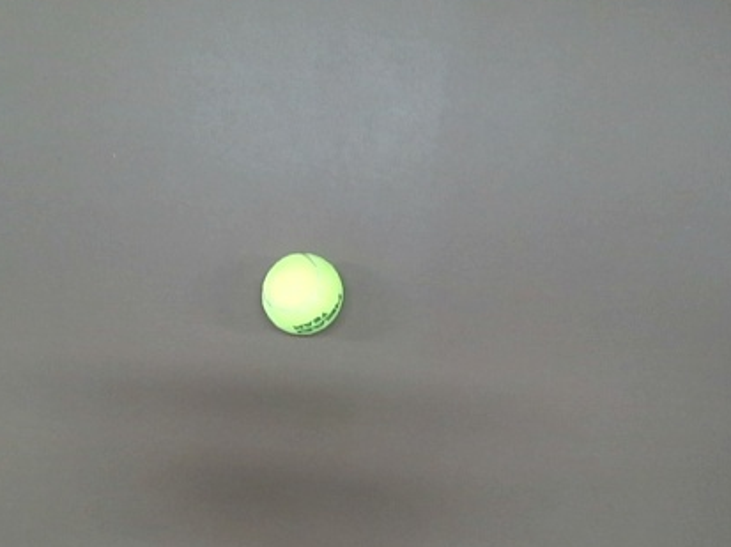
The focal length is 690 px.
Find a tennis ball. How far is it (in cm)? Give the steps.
Location: (303, 289)
Edge pixels: (262, 293), (342, 293)
Span in the image = 342 - 262 = 80 px
Physical span: about 6.4 cm
Depth = focal length * physical span / span in the image = 690 * 6.4 / 80 = 55.2 cm
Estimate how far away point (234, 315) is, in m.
0.596
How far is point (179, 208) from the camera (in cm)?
58.0
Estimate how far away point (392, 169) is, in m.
0.572
